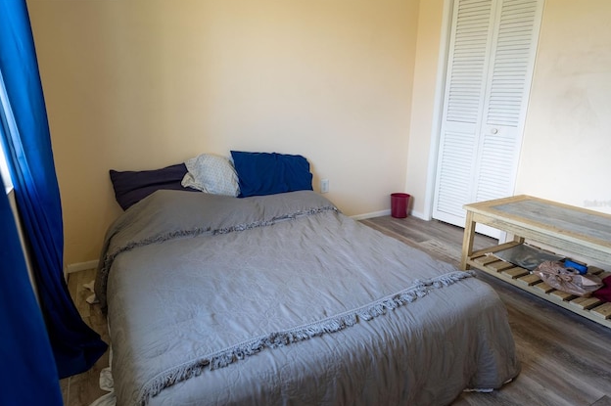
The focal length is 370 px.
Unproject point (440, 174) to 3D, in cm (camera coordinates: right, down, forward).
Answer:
(130, -27, 360)

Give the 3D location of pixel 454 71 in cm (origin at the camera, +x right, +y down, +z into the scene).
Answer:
(133, -116, 332)

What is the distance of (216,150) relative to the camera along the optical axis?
2.85m

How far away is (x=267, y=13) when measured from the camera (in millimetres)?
2818

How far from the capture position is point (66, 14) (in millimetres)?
2220

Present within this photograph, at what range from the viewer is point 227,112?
9.30ft

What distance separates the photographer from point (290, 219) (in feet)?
8.28

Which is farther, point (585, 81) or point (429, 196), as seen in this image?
point (429, 196)

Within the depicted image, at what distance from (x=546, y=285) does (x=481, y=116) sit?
1543mm

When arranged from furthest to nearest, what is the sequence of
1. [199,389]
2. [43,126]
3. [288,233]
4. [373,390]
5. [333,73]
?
[333,73] → [288,233] → [43,126] → [373,390] → [199,389]

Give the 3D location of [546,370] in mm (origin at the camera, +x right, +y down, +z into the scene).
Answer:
(1153, 799, 1784)

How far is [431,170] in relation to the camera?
3.65 metres

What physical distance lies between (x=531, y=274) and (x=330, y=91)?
6.80 ft

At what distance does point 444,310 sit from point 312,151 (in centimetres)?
206

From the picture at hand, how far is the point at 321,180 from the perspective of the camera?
3.41 metres

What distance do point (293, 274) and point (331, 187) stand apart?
1813mm

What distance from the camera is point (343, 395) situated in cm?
126

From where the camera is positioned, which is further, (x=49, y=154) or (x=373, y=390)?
(x=49, y=154)

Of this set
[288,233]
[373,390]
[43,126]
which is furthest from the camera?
[288,233]

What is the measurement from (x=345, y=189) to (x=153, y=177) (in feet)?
5.75

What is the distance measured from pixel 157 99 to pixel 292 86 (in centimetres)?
106

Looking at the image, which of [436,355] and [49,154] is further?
[49,154]

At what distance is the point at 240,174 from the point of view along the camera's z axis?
2.76 metres
